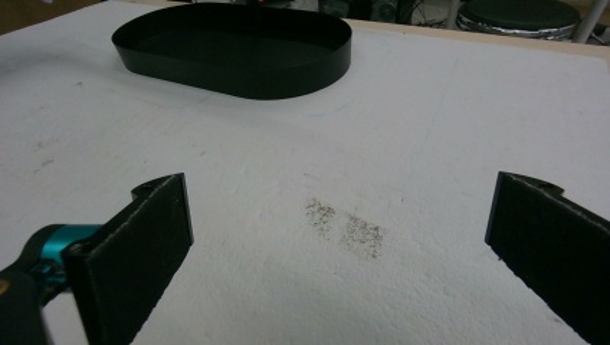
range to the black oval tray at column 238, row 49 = 0.382 m.
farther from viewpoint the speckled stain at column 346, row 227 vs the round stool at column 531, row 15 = The round stool.
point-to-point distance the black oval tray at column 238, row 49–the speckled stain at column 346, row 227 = 0.291 m.
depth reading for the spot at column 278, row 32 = 0.403 m.
